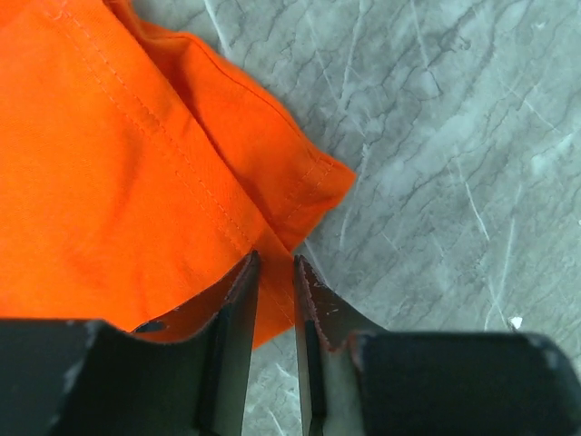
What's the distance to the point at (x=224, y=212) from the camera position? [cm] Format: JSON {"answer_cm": 14.4}
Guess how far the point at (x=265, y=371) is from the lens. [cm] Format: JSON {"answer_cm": 16.9}
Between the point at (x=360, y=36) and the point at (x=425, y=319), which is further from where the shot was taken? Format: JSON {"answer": "point at (x=425, y=319)"}
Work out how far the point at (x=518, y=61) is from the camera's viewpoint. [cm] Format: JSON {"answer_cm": 14.8}
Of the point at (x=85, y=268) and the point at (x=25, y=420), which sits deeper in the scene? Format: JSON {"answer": "point at (x=85, y=268)"}
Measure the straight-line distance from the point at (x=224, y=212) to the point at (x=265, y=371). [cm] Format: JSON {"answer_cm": 8.1}
